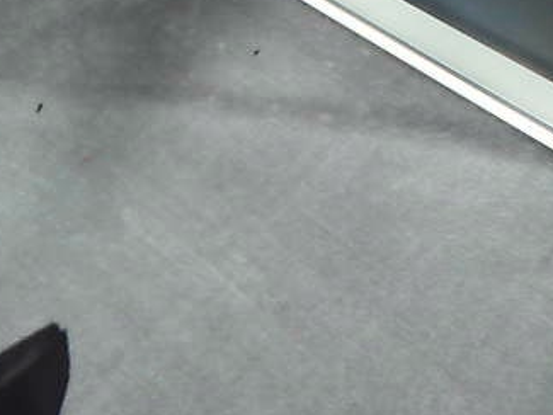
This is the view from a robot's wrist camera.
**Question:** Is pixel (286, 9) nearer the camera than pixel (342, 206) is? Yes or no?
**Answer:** no

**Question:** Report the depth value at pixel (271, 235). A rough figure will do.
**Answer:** 38 cm

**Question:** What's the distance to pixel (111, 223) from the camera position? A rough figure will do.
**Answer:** 40 cm

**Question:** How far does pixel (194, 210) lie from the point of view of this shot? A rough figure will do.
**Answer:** 39 cm

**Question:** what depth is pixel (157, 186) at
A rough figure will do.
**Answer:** 40 cm

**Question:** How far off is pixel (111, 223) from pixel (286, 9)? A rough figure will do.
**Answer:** 16 cm

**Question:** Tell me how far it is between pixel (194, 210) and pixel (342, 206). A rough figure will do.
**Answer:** 8 cm

